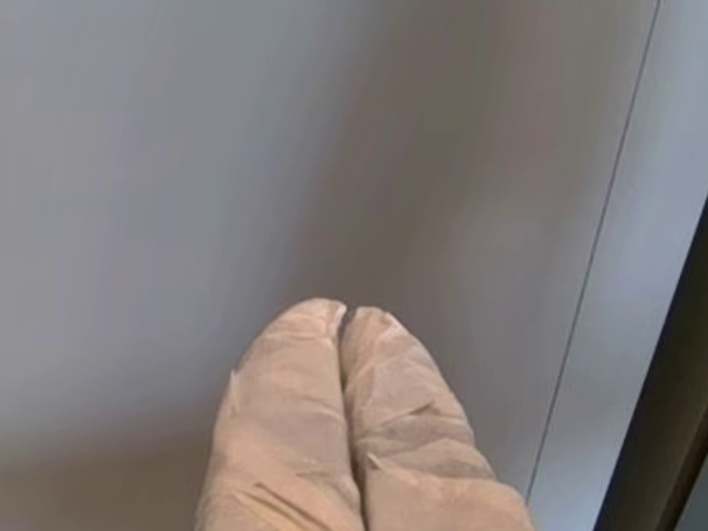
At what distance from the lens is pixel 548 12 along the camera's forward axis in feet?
1.699

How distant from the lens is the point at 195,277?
20.82 inches

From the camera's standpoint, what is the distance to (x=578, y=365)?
69.1 centimetres

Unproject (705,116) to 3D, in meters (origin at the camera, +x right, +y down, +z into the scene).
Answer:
(0.180, -0.076, 0.601)

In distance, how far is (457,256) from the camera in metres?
0.590

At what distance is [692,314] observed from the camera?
2.372 feet

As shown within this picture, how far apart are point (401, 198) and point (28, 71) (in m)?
0.197

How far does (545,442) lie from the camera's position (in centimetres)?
73.0

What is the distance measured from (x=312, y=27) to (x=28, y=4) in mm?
120

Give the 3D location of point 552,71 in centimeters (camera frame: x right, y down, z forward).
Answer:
(9.0, -9.0, 53.8)

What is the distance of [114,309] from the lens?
520mm

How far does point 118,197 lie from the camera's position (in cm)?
48.4

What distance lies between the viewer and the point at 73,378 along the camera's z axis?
0.536 meters

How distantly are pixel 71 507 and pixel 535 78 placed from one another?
33.5cm

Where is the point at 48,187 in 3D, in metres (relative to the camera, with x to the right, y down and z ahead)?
(-0.133, -0.034, 0.466)
